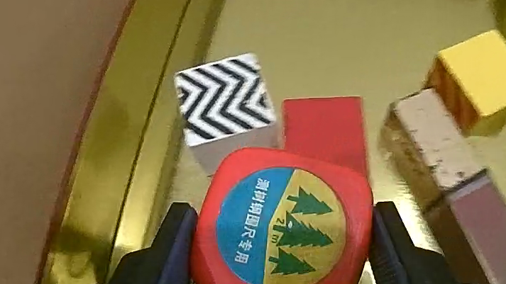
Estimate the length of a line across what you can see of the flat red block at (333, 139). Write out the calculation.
Actual size ≈ 2.9 cm
Endpoints: (283, 141), (364, 138)
Size in pixels = √((364 - 283)² + (141 - 138)²) = 81 px
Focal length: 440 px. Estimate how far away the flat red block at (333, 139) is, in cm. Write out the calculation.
Distance from the camera = focal length × actual size / size in pixels = 440 × 2.9 / 81 = 15.8 cm
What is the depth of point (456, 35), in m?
0.191
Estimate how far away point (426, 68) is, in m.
0.184
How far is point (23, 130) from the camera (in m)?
0.187
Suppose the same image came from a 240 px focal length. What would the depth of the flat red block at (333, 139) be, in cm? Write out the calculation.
Distance from the camera = focal length × actual size / size in pixels = 240 × 2.9 / 81 = 8.6 cm
